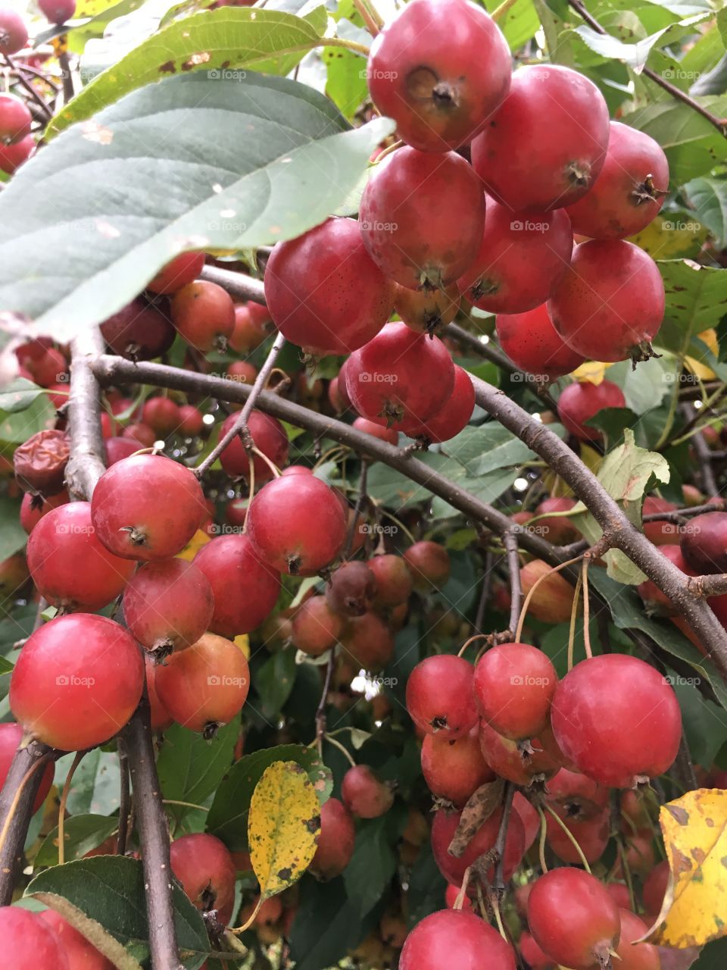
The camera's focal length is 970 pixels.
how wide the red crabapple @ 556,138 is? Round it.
about 1 inch
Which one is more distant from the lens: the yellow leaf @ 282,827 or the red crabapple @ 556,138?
the yellow leaf
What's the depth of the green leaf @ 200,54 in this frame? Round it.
about 8 inches
